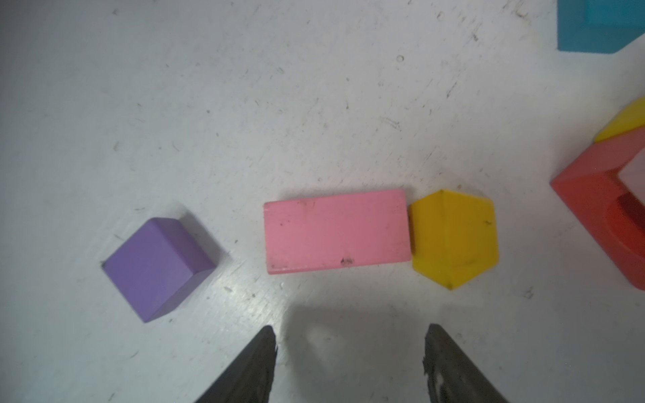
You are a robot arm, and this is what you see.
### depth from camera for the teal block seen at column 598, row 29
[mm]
97 millimeters.

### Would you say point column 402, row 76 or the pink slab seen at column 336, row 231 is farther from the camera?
Point column 402, row 76.

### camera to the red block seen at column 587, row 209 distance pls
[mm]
95 millimeters.

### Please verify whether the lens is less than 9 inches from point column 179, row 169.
Yep.

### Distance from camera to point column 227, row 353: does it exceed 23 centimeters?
Nope.

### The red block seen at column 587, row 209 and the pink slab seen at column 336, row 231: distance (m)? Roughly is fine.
0.11 meters.

